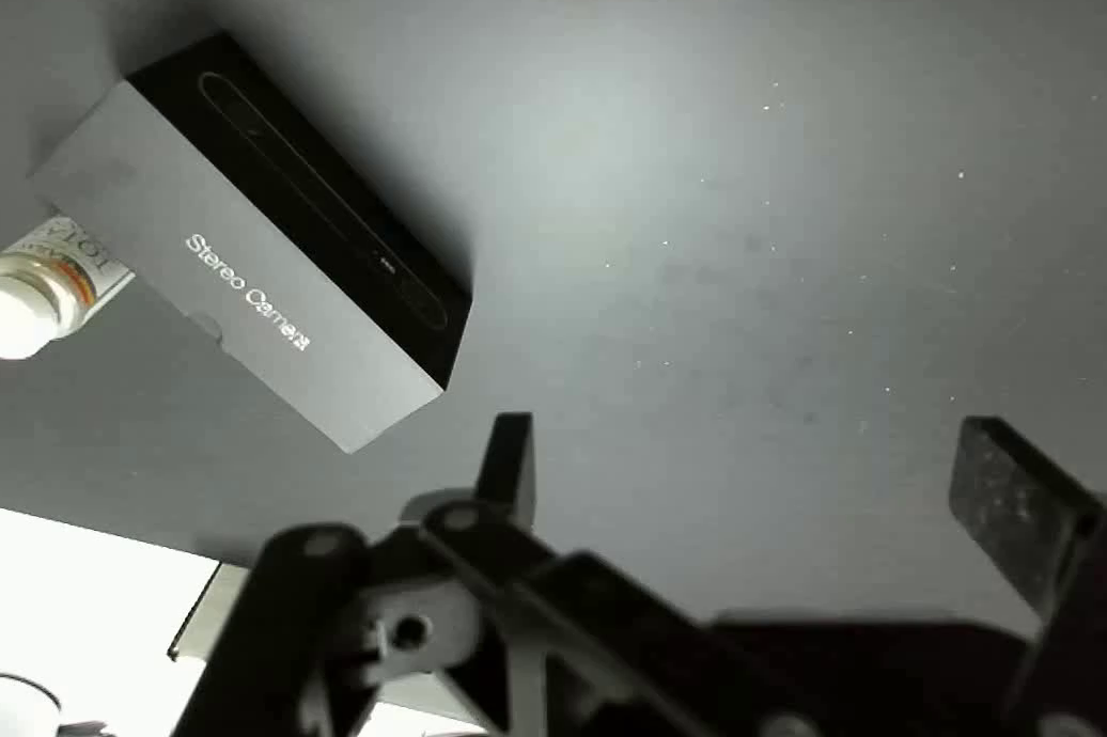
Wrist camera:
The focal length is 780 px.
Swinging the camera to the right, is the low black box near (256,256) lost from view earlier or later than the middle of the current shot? Earlier
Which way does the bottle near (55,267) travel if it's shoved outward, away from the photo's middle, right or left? Left
